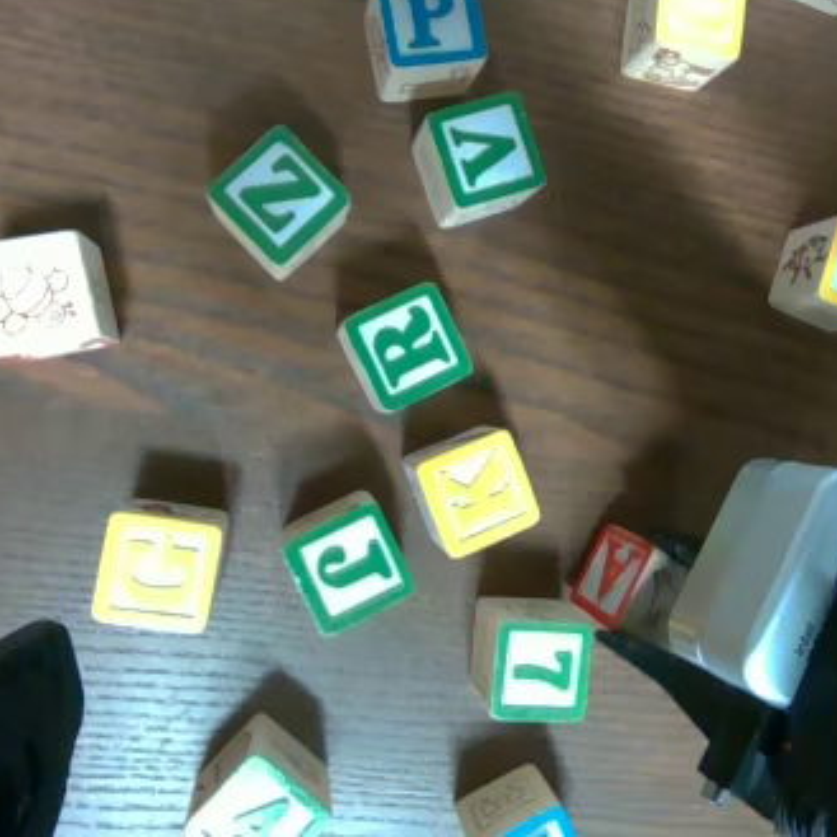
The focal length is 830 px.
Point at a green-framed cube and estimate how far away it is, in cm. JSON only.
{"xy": [281, 202], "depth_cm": 23.3}
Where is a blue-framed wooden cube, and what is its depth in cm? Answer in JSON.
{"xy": [423, 13], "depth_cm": 24.3}
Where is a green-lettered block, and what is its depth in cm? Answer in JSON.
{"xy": [344, 558], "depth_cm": 23.5}
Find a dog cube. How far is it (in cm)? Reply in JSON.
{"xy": [34, 276], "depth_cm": 21.8}
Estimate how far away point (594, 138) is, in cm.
28.6
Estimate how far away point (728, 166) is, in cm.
29.7
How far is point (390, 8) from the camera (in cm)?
24.1
